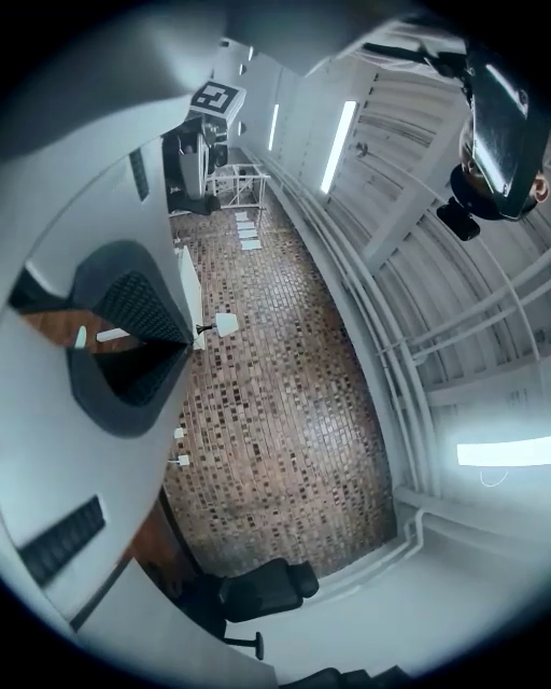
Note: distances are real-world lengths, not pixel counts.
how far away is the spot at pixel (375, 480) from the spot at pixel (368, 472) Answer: 0.5 feet
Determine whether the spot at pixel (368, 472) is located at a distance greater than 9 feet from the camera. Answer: no
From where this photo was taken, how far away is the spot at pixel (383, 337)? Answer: 4.8 feet
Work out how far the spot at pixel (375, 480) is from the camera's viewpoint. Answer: 4.1 feet
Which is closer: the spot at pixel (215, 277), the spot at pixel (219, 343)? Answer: the spot at pixel (219, 343)
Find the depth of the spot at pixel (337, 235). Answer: 5.8 feet
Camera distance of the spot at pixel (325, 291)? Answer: 6.5 feet
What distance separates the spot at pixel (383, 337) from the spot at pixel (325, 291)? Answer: 3.0 feet
